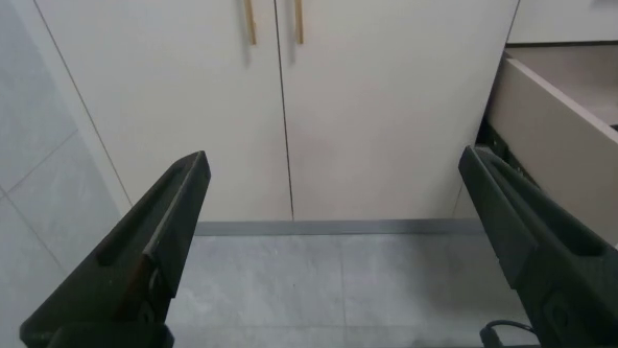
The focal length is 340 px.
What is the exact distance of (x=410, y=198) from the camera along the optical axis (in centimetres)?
87.5

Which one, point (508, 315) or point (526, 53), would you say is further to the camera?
point (508, 315)

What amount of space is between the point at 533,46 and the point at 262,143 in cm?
57.2

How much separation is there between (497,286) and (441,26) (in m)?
0.675

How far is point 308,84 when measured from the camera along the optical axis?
0.670m

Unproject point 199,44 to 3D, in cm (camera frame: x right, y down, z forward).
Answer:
(-19.8, -23.6, 61.7)

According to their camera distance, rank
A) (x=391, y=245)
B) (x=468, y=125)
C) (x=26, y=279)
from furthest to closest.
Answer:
(x=391, y=245) > (x=468, y=125) > (x=26, y=279)

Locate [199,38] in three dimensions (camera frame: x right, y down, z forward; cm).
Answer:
(-19.6, -24.4, 61.0)

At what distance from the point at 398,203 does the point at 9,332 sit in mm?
816

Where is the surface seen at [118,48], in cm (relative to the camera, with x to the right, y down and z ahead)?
(-34.7, -22.8, 61.6)

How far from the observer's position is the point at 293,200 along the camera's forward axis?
87.4 cm

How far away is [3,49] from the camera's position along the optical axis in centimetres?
54.2

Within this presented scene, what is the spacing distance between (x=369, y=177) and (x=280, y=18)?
414mm

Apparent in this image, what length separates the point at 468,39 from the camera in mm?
618

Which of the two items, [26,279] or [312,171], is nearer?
[26,279]

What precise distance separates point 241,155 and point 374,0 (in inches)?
16.39

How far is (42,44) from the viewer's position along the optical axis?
60.4cm

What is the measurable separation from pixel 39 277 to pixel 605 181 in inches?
36.02

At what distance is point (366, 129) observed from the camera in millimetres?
739

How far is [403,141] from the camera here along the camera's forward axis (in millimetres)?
761

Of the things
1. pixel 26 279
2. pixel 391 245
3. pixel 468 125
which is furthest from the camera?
pixel 391 245

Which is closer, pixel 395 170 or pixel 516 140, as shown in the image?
pixel 516 140

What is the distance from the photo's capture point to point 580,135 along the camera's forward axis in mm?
482
